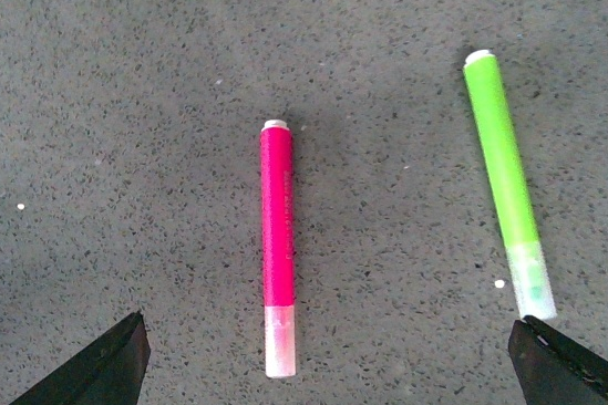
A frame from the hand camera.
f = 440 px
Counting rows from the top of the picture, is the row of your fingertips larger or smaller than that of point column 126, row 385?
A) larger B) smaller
B)
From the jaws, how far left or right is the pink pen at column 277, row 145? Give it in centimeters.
Left by 1.2 centimeters.
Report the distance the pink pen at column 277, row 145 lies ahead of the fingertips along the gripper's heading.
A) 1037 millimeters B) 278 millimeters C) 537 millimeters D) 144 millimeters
D)
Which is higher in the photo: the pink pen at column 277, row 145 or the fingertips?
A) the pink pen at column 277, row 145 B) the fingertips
A)
